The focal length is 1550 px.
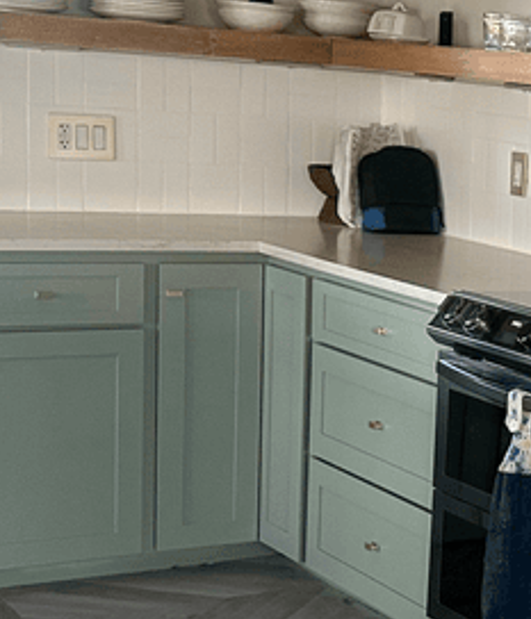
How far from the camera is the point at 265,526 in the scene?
4.26 metres

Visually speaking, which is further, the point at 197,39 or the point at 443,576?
the point at 197,39

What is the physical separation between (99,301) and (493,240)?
4.01 feet

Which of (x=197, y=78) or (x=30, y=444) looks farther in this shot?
(x=197, y=78)

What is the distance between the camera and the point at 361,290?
12.3 feet

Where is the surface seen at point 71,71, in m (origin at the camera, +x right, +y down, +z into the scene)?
(-0.56, -0.69, 4.54)

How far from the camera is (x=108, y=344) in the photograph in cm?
401

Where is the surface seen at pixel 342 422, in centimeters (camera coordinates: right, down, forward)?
(19, 28, 387)

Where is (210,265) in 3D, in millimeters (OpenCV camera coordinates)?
(-145, -117, 4105)

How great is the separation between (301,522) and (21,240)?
3.42 feet

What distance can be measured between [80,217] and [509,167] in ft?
4.04

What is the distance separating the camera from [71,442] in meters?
4.01

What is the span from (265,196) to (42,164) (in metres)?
0.73

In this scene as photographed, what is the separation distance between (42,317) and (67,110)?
0.87 metres

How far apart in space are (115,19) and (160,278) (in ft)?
2.68

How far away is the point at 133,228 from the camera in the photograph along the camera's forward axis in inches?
166

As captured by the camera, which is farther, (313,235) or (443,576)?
(313,235)

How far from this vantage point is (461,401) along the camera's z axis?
3291mm

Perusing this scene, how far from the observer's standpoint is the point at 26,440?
3.96 m

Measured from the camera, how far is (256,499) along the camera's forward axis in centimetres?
428

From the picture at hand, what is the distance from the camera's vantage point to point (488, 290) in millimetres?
3425
